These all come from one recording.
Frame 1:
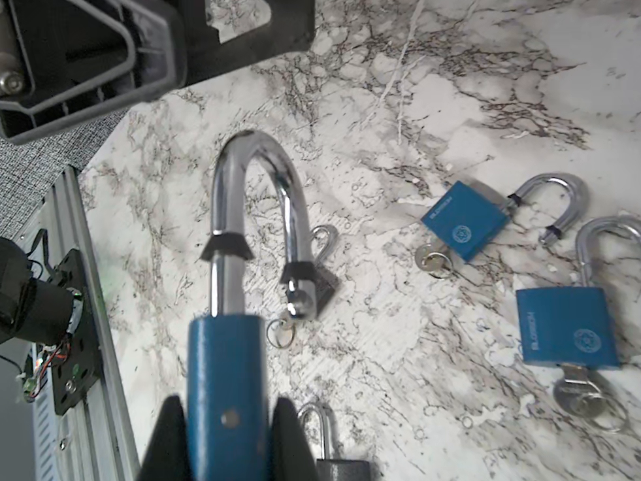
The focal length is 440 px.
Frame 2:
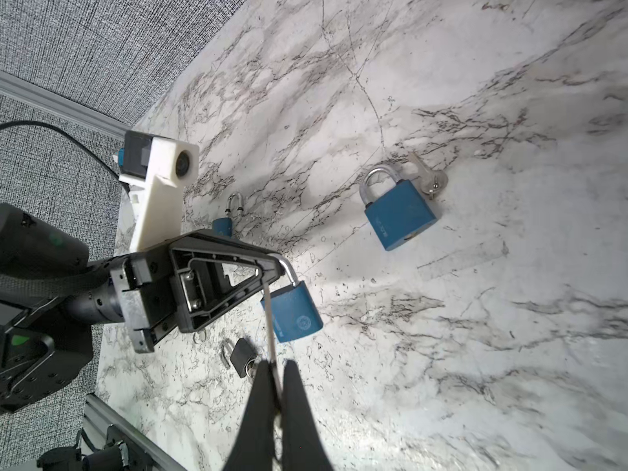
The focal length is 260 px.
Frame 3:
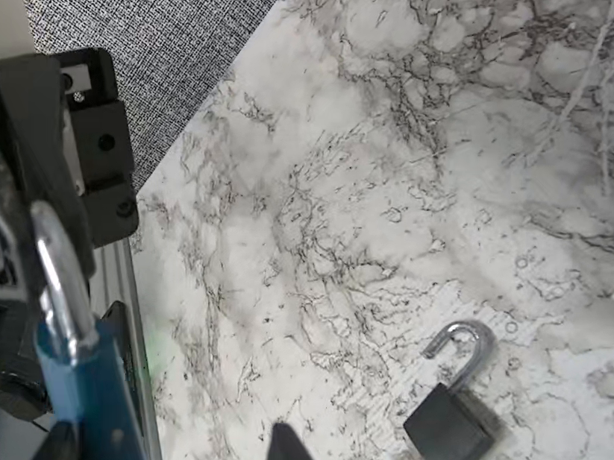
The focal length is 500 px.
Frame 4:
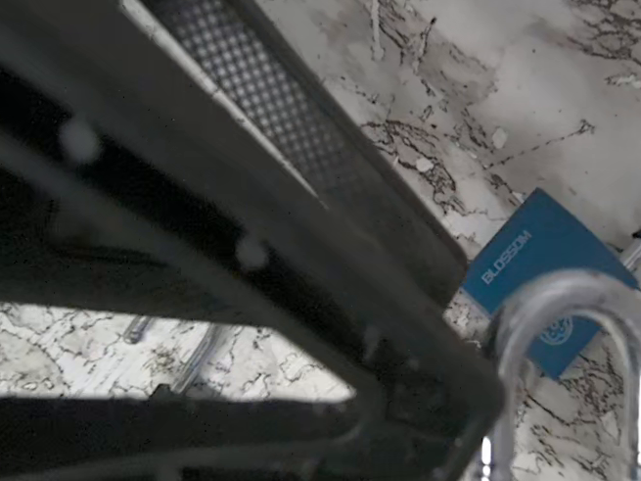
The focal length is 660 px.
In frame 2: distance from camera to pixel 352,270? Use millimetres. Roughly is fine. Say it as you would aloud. Two hundred fifty-six millimetres
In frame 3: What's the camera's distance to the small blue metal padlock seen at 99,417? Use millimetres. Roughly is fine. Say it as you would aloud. Ninety millimetres
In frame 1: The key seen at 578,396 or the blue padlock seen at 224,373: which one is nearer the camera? The blue padlock
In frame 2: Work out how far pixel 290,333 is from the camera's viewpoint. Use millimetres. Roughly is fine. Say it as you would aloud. One hundred ninety-three millimetres
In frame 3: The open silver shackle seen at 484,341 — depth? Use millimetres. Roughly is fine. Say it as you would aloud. Two hundred eighty-one millimetres
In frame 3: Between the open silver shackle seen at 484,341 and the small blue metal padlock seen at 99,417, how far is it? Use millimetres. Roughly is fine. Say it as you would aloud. Two hundred twenty-six millimetres
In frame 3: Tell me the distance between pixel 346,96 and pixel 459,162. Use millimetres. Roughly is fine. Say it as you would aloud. One hundred thirty-three millimetres
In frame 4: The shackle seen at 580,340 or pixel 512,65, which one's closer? The shackle seen at 580,340
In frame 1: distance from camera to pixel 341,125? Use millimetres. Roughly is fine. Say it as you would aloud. Three hundred eighty-eight millimetres
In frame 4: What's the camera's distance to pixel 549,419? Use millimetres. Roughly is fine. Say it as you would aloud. One hundred seventy-six millimetres
